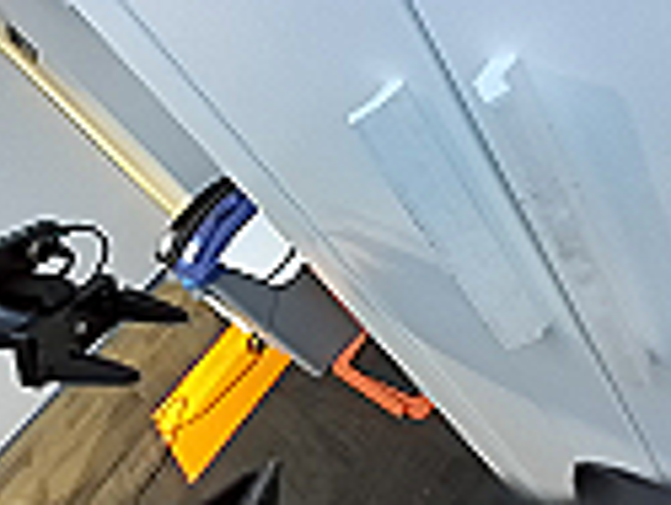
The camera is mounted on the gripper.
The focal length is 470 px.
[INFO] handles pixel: <453, 217>
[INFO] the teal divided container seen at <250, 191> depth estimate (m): not in view
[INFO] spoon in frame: false
